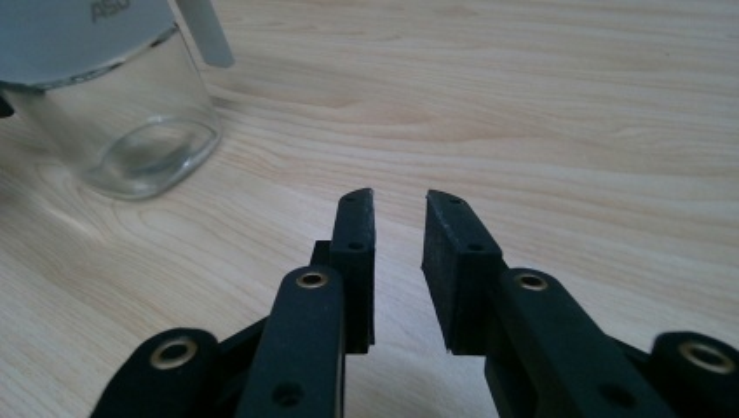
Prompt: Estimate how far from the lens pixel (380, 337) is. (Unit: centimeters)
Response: Somewhere near 13.4 cm.

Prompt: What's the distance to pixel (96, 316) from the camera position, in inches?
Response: Estimated at 5.9 in.

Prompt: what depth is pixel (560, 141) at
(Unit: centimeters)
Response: 19.9 cm or so.

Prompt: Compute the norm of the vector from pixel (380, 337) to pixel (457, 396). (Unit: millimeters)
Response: roughly 31 mm

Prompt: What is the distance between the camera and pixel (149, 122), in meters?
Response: 0.193 m or so.

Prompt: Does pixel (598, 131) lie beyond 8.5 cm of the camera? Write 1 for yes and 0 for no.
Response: 1

